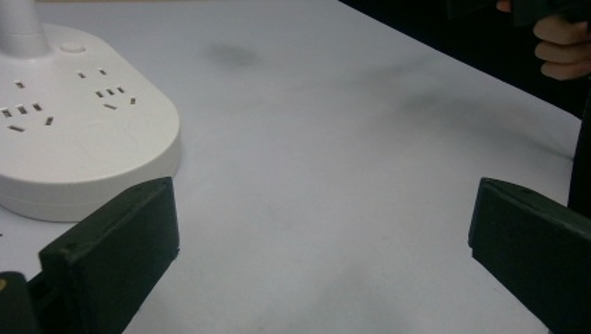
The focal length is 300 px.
Q1. What's the depth of the spot at (488, 292) in this frame? No need to be exact.
A1. roughly 187 mm

Q2. Determine whether the spot at (95, 146) is positioned farther from the camera than the spot at (449, 174).
A2. no

Q3. Find which of the spot at (95, 227) and the spot at (254, 290) lies farther from the camera.
A3. the spot at (254, 290)

Q4. In the actual world, the spot at (481, 110) is how far from the spot at (95, 227)? No need to be exact.
A4. roughly 443 mm

Q5. Distance of the spot at (229, 299) from the lens? No need to be exact.
A5. roughly 147 mm

